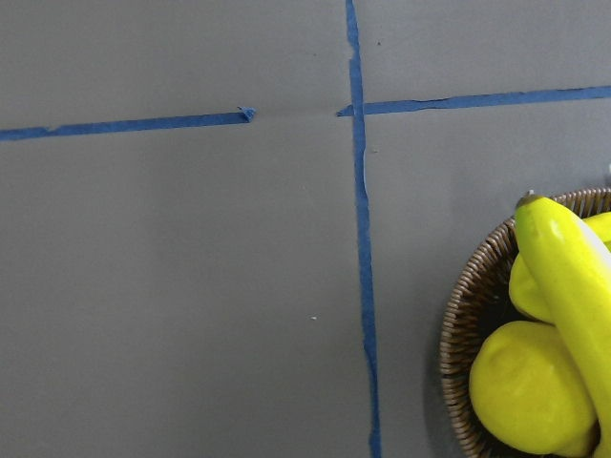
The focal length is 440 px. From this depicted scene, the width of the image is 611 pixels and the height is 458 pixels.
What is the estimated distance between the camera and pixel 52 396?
0.346 meters

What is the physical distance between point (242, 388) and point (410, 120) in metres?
0.250

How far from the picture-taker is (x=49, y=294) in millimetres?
360

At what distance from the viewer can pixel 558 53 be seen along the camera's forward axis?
36.0 cm

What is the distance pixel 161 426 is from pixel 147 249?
0.137 m

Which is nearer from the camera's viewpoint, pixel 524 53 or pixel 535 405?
pixel 535 405

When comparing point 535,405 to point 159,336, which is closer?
point 535,405

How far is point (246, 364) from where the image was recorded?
0.339 metres

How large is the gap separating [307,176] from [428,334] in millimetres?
154

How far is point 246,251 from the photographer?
35.3cm

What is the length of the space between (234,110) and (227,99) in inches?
0.45

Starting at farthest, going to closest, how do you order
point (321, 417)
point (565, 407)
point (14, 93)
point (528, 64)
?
point (14, 93), point (528, 64), point (321, 417), point (565, 407)

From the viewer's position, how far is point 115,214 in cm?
36.7

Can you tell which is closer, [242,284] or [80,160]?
[242,284]

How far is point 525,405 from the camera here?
9.91 inches

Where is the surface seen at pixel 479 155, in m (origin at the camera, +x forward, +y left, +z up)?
(0.351, -0.138, 0.058)

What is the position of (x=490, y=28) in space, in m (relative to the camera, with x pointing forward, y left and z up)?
(0.368, -0.153, 0.167)

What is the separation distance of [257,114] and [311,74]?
0.057 meters

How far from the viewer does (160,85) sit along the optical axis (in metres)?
0.382

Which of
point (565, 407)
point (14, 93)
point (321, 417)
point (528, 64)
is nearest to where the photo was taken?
point (565, 407)

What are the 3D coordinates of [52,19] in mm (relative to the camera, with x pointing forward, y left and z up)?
(402, 232, 190)

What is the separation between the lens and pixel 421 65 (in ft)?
1.205

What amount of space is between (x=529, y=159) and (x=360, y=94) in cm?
14.4
